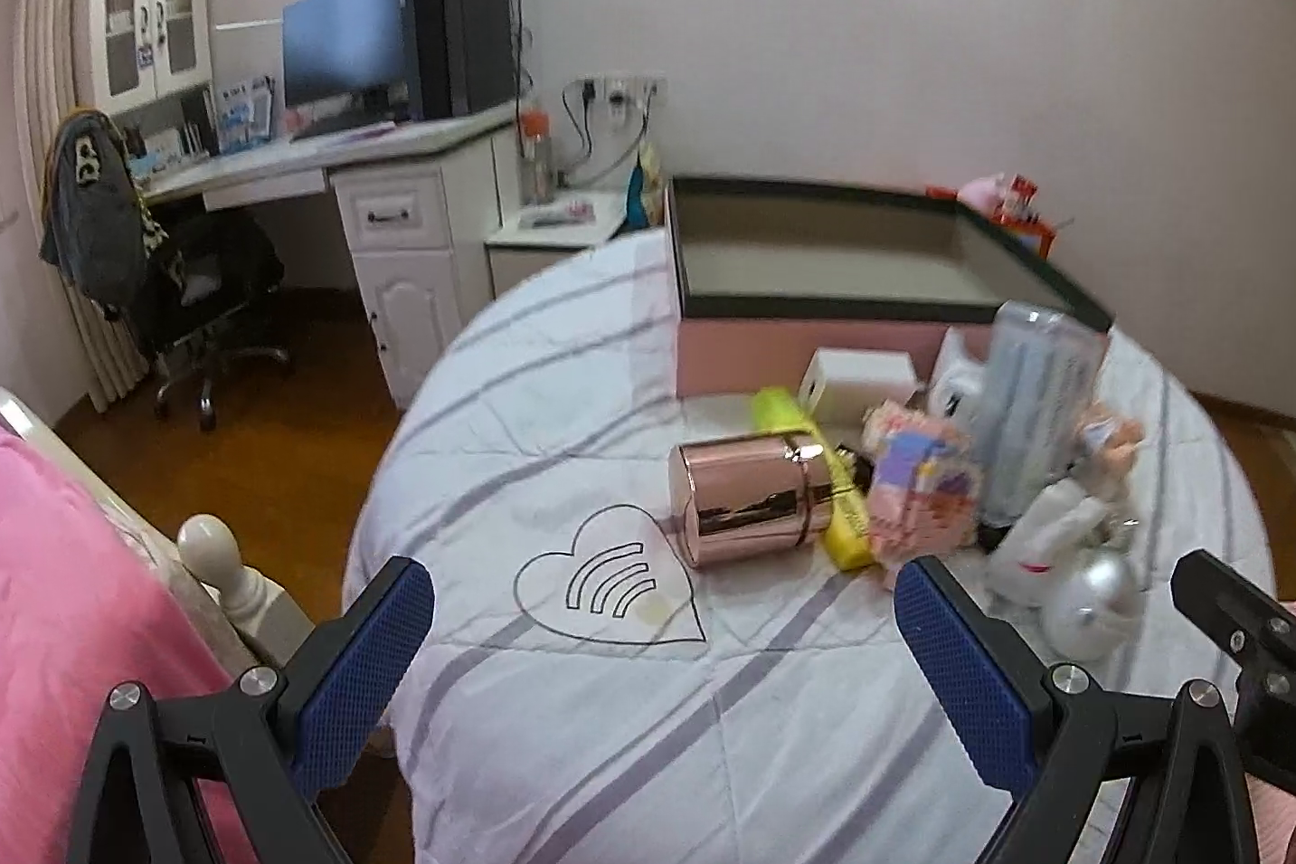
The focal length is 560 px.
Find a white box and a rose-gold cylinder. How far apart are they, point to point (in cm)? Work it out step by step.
White box: at (858, 380), depth ≈ 25.5 cm
Rose-gold cylinder: at (750, 502), depth ≈ 18.5 cm
Gap in the image plane ≈ 7.8 cm
Depth gap = 25.5 − 18.5 = 7.0 cm
Distance = √(gap in the image plane² + depth gap²) = √(7.8² + 7.0²) = 10.5 cm
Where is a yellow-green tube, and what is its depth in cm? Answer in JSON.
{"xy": [848, 535], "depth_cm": 19.8}
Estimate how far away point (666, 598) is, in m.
0.187
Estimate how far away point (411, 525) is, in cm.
21.4
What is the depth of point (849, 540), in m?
0.196
